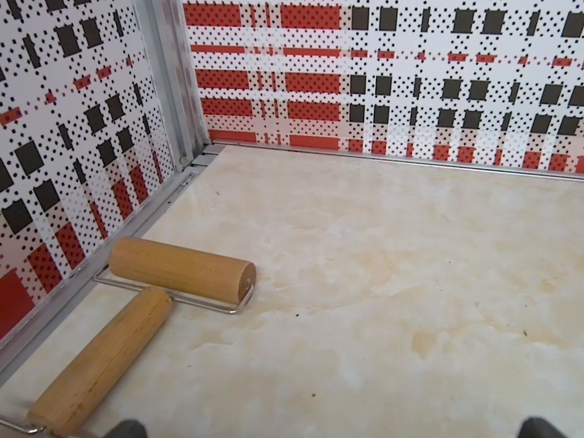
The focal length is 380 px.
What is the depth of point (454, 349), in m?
0.25
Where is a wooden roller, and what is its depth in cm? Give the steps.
Position in the image: (200, 273)
Edge pixels: (177, 290), (186, 248)
Size in the image = √((186 − 177)² + (290 − 248)²) = 43 px
Real size ≈ 2.9 cm
Depth = focal length × real size / size in the image = 380 × 2.9 / 43 = 25.6 cm
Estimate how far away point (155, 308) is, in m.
0.25
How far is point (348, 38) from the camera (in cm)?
43.2
